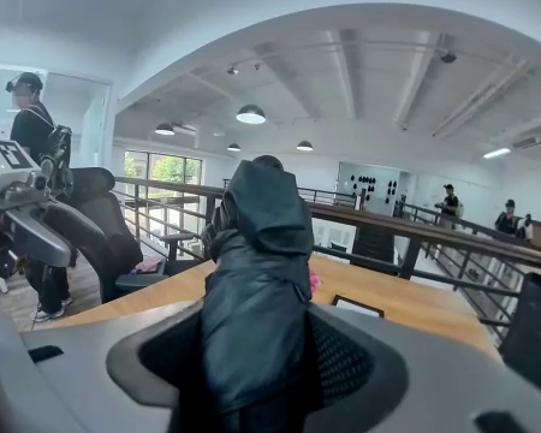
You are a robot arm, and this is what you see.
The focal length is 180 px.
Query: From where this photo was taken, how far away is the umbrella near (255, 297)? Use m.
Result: approximately 0.07 meters
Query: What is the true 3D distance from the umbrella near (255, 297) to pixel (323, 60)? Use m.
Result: approximately 4.26 meters
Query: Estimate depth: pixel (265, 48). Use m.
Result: approximately 2.42 meters
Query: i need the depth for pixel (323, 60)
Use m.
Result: approximately 2.85 meters
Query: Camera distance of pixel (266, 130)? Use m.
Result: approximately 6.03 meters
